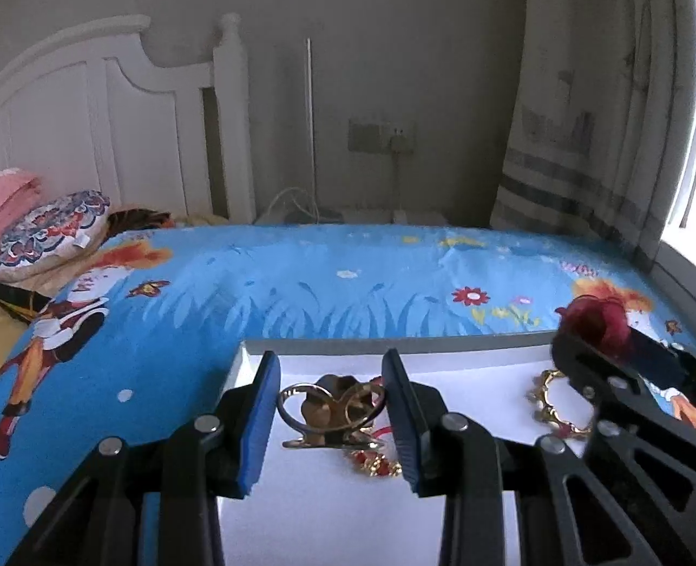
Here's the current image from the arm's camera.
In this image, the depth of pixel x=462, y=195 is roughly 88.9 centimetres.
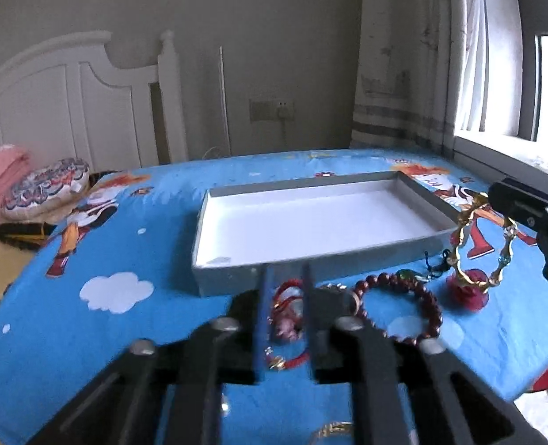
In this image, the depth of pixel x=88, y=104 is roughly 84.7 centimetres.
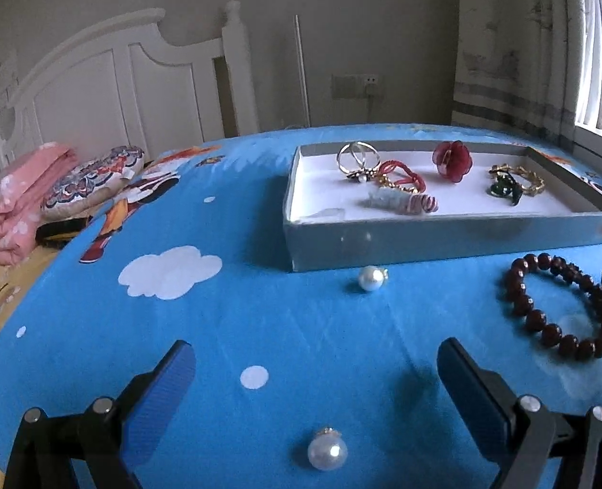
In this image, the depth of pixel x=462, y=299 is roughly 14.2 centimetres.
